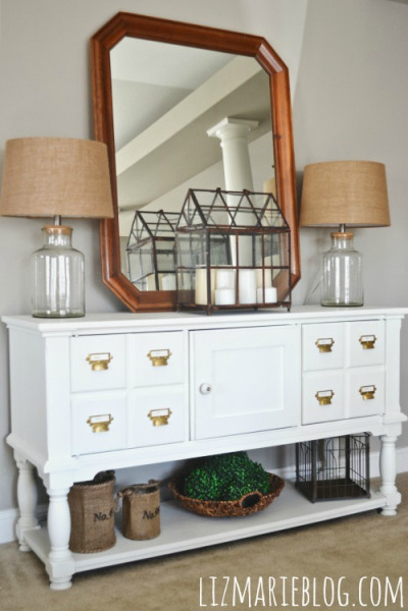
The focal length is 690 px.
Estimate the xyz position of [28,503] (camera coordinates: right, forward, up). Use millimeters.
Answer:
(-603, 2359, -680)

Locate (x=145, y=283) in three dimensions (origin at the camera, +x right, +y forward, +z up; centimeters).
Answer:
(-22, 254, 8)

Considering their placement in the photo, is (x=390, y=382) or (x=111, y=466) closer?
(x=111, y=466)

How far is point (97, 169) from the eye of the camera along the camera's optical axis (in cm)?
226

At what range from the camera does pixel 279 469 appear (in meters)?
2.93

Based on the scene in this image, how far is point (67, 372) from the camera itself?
2033 mm

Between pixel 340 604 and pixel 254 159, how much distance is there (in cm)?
165

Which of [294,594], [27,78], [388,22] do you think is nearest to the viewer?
[294,594]

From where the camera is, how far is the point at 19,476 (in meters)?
2.35

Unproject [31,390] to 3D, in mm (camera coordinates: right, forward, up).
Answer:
(-544, 2164, -268)

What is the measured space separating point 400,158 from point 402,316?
37.0 inches

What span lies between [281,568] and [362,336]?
88 cm

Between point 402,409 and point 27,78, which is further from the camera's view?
point 402,409

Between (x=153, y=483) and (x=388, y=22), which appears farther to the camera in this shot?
(x=388, y=22)

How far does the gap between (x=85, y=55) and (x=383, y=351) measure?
61.1 inches

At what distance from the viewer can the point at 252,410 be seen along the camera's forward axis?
2.35 meters

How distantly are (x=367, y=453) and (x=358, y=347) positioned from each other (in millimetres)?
433

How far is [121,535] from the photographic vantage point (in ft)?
7.55

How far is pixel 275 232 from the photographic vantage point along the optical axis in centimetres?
251

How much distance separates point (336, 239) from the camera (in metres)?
2.85

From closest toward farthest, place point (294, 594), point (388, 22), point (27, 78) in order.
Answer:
1. point (294, 594)
2. point (27, 78)
3. point (388, 22)

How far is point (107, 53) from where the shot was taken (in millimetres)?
2479

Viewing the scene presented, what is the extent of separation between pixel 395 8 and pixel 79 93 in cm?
162
